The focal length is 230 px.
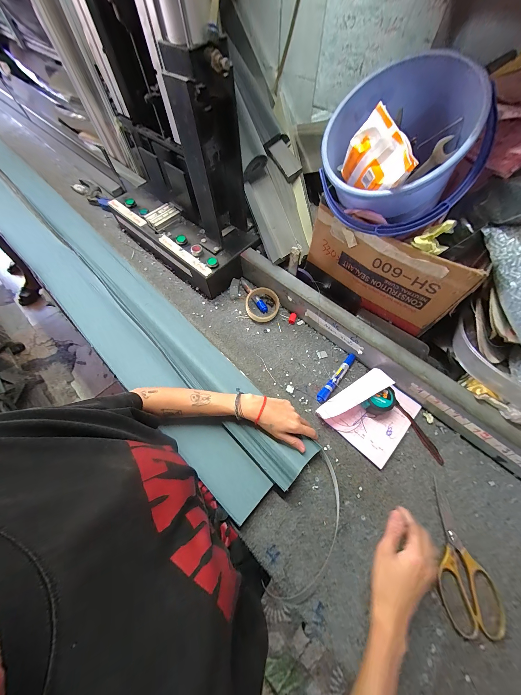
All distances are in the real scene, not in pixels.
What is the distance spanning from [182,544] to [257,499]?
0.203 meters

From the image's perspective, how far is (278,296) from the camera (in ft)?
1.927

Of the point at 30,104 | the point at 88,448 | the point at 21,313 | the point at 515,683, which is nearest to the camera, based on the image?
the point at 88,448

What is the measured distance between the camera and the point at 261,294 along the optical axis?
614 millimetres

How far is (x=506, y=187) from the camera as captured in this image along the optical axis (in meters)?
0.311

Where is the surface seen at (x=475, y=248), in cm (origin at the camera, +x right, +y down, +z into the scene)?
(35.3, -16.2, 37.7)

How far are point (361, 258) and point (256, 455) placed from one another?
424mm

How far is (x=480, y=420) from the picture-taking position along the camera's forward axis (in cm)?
40.7

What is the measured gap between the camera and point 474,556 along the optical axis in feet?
1.211

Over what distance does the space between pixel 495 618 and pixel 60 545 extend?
1.888 ft

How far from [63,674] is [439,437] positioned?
56.8 centimetres

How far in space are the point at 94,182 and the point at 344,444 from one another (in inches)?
46.98

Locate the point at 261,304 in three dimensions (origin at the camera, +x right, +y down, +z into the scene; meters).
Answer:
(0.002, -0.112, 0.593)

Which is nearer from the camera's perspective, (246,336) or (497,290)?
(497,290)

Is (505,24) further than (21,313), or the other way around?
(21,313)

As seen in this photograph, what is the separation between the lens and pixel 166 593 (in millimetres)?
184

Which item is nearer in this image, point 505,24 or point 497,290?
point 497,290

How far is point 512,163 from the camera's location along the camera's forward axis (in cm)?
30.8

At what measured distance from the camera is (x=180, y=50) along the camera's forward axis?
0.992ft

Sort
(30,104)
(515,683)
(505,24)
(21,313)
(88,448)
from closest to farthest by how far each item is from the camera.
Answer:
(88,448) → (515,683) → (505,24) → (30,104) → (21,313)

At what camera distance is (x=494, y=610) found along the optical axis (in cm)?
34.0

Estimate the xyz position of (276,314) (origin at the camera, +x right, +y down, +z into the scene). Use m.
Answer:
(0.042, -0.084, 0.588)

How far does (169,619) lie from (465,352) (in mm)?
560
